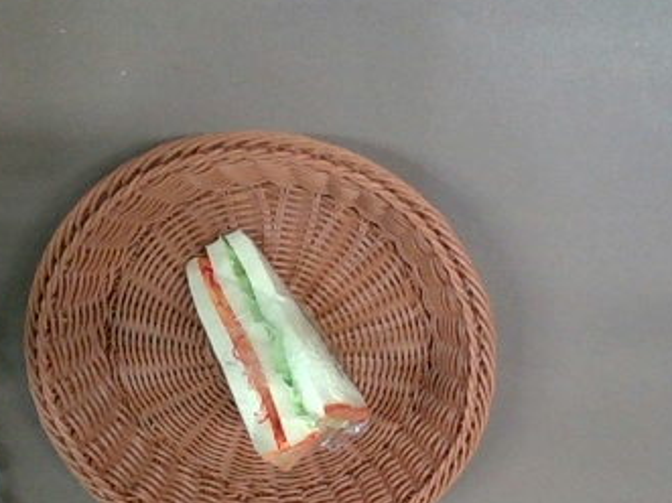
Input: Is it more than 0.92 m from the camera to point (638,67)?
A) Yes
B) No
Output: B
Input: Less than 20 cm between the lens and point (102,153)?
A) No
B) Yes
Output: A
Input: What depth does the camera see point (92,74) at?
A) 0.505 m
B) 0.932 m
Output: A
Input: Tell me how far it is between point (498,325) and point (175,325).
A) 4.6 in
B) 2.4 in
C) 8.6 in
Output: C
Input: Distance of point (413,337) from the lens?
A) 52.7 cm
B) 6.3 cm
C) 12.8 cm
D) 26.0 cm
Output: A
